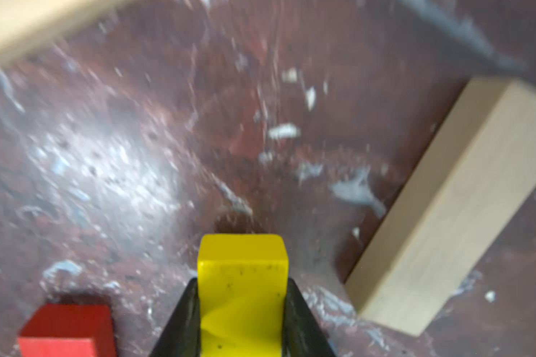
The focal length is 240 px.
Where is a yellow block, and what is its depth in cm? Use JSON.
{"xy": [241, 262], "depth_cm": 7.8}
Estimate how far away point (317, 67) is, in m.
0.082
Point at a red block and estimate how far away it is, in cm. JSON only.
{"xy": [65, 338], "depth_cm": 9.5}
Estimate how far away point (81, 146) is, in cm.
8.7
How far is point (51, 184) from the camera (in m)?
0.091
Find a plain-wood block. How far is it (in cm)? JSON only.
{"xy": [506, 131], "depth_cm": 7.5}
